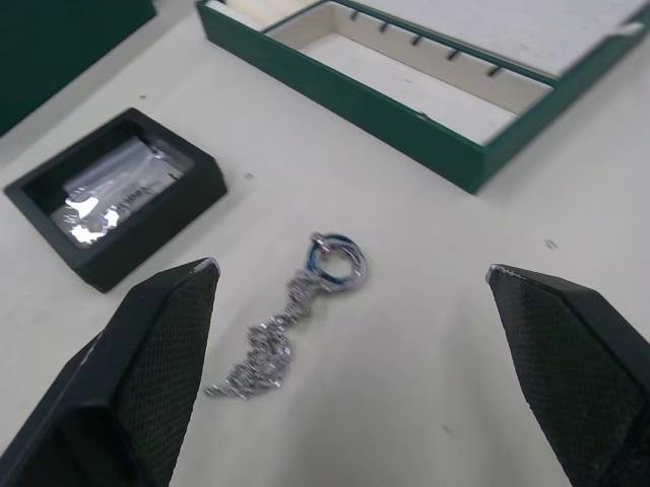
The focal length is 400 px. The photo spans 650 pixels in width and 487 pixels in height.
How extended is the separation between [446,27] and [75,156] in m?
0.194

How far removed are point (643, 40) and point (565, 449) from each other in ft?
0.794

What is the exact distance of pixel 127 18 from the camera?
0.887 feet

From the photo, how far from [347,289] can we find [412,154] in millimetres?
74

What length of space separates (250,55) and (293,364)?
0.190 m

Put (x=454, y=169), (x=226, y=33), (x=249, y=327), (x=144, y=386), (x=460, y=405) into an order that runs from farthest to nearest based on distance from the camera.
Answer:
1. (x=226, y=33)
2. (x=454, y=169)
3. (x=249, y=327)
4. (x=460, y=405)
5. (x=144, y=386)

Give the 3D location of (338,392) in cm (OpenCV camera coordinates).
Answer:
(0.5, 4.7, 12.5)

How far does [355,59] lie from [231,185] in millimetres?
107

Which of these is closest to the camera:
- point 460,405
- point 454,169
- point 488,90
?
point 460,405

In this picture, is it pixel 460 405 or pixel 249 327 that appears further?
pixel 249 327

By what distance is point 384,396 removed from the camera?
0.398 feet

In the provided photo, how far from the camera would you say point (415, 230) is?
6.21 inches

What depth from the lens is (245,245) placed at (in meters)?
0.164

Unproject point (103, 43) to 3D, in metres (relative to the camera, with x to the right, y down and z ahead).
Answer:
(-0.147, -0.135, 0.261)

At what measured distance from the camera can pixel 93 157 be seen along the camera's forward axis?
0.604 feet

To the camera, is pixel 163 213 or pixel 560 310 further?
pixel 163 213

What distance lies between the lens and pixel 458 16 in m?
0.210

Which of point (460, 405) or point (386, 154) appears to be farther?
point (386, 154)

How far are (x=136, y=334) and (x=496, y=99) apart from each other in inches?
7.31

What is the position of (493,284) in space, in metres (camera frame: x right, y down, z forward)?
(0.044, 0.010, 0.102)

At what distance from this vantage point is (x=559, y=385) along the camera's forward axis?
0.242ft

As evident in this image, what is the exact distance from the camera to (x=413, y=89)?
0.204 metres

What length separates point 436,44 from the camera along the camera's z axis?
0.657 ft
